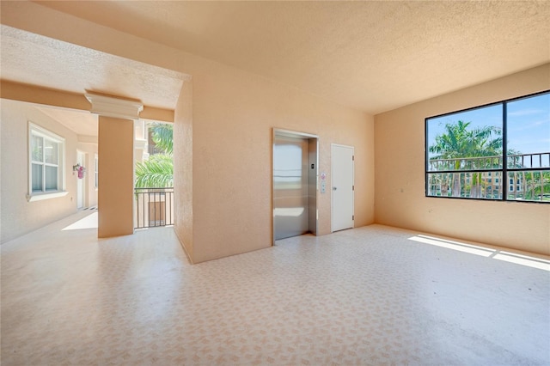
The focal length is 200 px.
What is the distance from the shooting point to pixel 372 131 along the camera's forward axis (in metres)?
5.63

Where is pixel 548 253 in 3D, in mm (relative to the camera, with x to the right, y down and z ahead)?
(4378, 1134, 3213)

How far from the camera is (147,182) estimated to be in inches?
262

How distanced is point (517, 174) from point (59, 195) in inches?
428

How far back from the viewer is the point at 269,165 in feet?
12.0

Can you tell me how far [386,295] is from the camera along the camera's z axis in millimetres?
2123

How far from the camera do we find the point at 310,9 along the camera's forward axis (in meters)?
2.16

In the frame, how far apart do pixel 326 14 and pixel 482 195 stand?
4437 millimetres

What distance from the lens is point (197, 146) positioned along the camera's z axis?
2.98 meters

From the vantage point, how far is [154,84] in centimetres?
366

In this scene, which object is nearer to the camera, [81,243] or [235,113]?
[235,113]

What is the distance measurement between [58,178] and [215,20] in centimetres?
719

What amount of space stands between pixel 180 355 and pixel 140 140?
8.31 m

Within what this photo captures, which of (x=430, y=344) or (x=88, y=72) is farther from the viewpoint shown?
(x=88, y=72)

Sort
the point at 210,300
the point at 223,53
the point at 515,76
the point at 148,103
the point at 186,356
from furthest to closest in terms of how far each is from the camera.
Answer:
the point at 148,103 > the point at 515,76 > the point at 223,53 > the point at 210,300 > the point at 186,356

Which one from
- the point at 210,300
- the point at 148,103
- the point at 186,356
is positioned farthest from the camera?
the point at 148,103

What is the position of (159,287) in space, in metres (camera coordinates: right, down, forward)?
(-1.33, 1.20, 2.30)

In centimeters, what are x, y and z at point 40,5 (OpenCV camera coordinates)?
(-247, -187, 212)

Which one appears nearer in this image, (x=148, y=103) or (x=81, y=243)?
(x=81, y=243)

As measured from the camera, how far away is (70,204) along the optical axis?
6828 millimetres

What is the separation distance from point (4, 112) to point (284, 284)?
6053 mm

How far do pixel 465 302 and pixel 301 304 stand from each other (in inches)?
64.3

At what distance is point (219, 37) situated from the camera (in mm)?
2578
